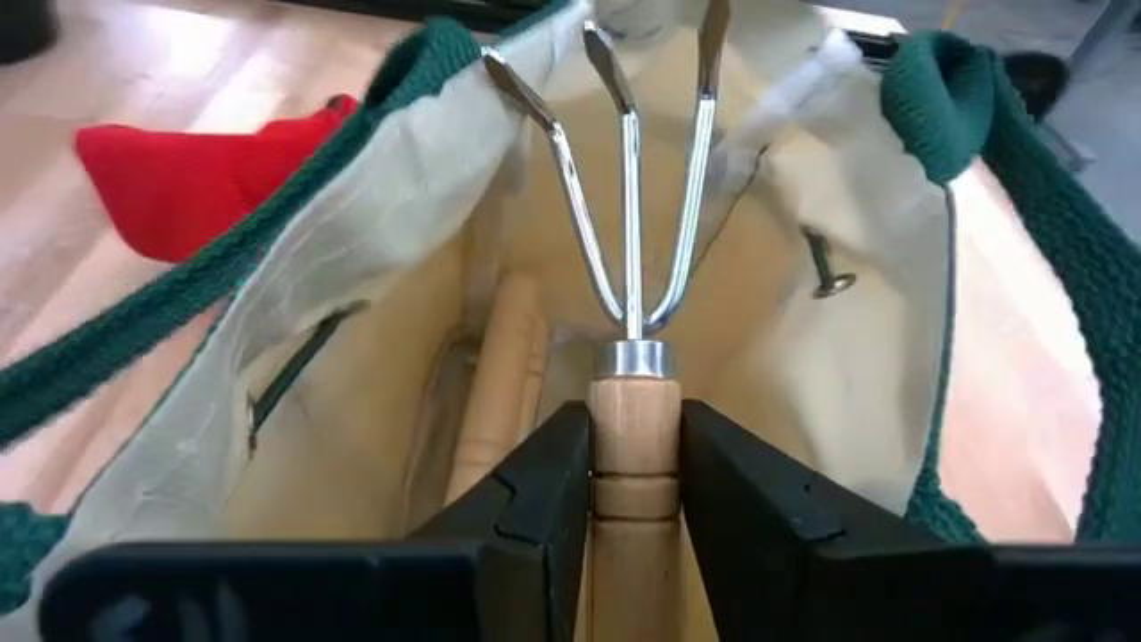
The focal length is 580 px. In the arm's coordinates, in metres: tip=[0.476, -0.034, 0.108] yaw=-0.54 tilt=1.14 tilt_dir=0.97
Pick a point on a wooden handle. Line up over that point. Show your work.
Wooden handle: pixel (635, 403)
Going straight down, the gripper lands at: (627, 422)
Offset right in the picture ≈ -0.002 m
Offset up in the picture ≈ -0.005 m (measured parallel to the ground, though from here the point appears above the landing spot)
Picture right, in the arm's axes = (cos(yaw), sin(yaw)) = (cos(-0.54), sin(-0.54)) = (0.858, -0.514)
Picture up, in the arm's axes = (-sin(yaw), cos(yaw)) = (0.514, 0.858)
Move = offset right · picture right + offset up · picture up = -0.002 · (0.858, -0.514) + (-0.005) · (0.514, 0.858) = (-0.004, -0.003) m
Target = tip + move = (0.476, -0.034) + (-0.004, -0.003) = (0.472, -0.037) m
Length of the move = √((-0.004)² + (-0.003)²) = 0.005 m
Lined up before the move (within 0.02 m)? 0.005 < 0.02, so yes
